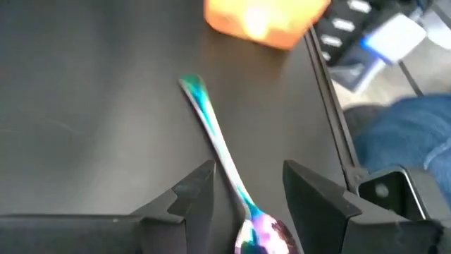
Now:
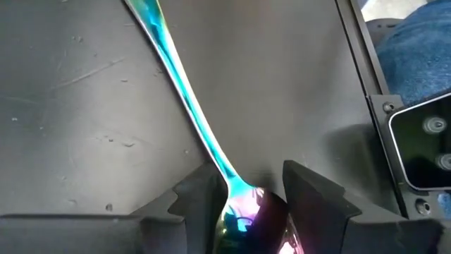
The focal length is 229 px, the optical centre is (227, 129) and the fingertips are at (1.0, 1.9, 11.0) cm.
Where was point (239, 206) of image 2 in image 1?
[253, 227]
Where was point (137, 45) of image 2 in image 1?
[182, 109]
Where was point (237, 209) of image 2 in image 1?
[252, 229]
